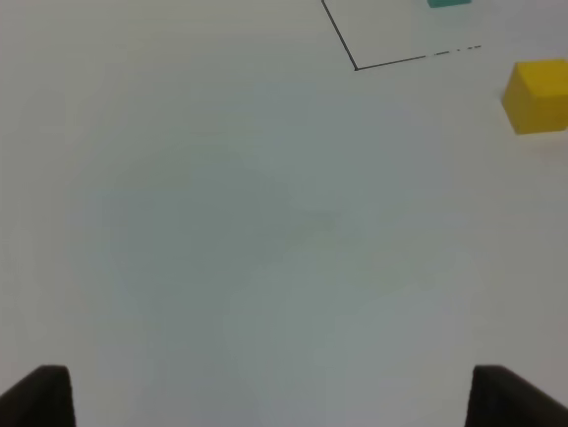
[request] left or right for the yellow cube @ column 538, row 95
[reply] right
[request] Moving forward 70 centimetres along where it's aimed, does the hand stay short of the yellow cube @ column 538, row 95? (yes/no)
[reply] no
